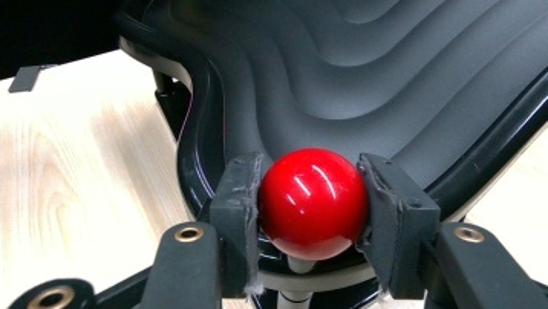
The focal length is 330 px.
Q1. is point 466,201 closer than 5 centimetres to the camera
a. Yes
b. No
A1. b

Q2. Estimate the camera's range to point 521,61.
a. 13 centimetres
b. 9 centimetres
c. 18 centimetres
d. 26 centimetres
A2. a

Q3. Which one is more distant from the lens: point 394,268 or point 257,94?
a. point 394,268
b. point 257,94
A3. b

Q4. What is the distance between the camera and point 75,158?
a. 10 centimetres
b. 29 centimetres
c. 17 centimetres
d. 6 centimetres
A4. b

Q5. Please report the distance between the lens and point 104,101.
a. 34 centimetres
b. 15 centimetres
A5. a

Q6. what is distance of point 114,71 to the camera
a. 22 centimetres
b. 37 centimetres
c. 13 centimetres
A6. b

